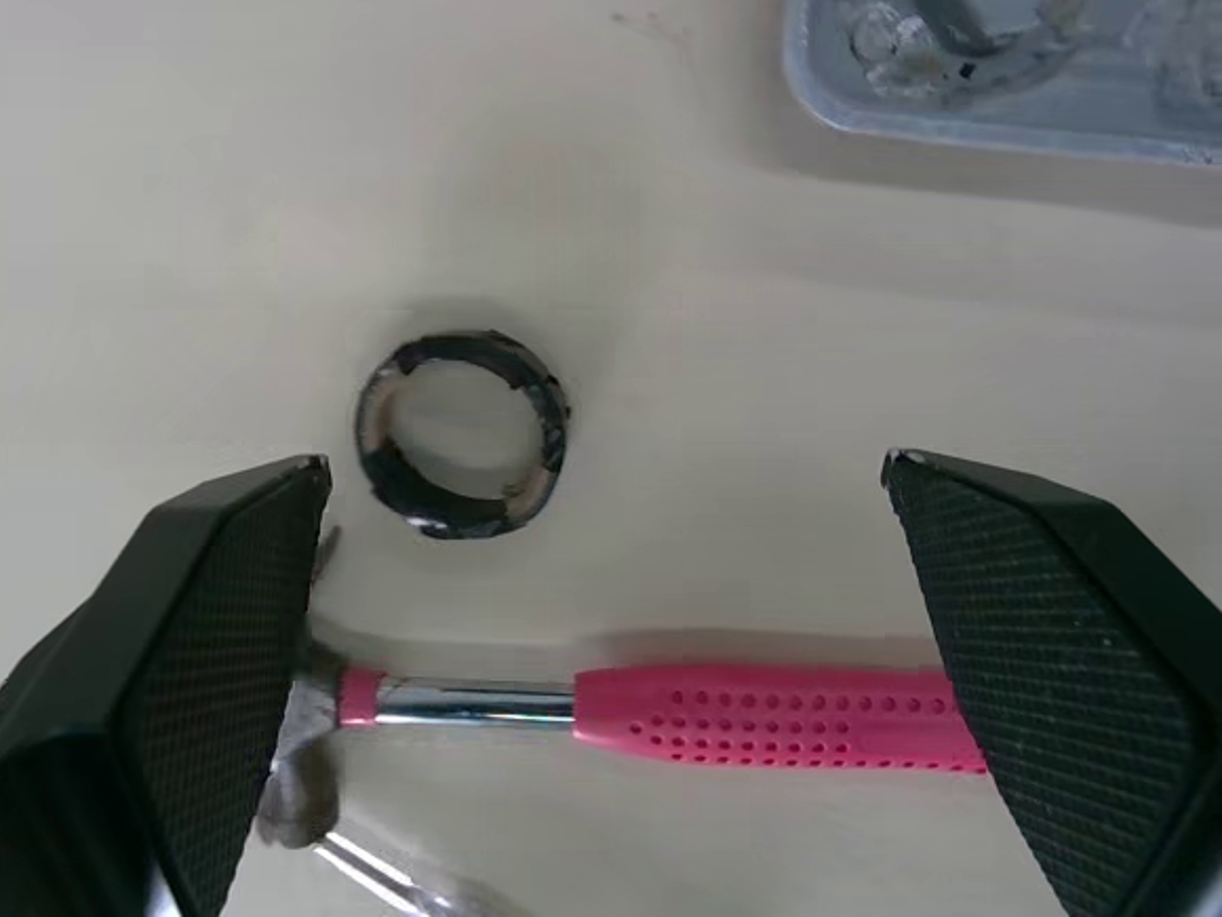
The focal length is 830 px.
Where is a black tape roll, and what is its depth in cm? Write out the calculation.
Location: (489, 517)
Opposite edges: (357, 435), (565, 435)
Size in the image = 565 − 357 = 208 px
Real size ≈ 4.7 cm
Depth = focal length × real size / size in the image = 830 × 4.7 / 208 = 18.8 cm
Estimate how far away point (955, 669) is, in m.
0.089
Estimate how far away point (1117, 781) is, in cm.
6.5
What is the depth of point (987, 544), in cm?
8.1
